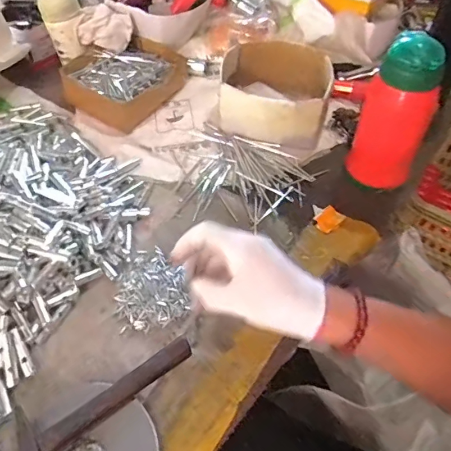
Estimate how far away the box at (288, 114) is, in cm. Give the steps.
Opposite edges: (218, 94), (331, 94)
Physical size ≈ 17.8 cm
Size in pixels = 331 - 218 = 113 px
Focal length ≈ 430 px
Distance = focal length * physical size / size in pixels = 430 * 17.8 / 113 = 67.7 cm
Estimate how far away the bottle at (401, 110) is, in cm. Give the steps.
Opposite edges: (427, 33), (362, 185)
Physical size ≈ 20.2 cm
Size in pixels = sqrt((427 - 362)^2 + (185 - 33)^2) = 165 px
Distance = focal length * physical size / size in pixels = 430 * 20.2 / 165 = 52.6 cm
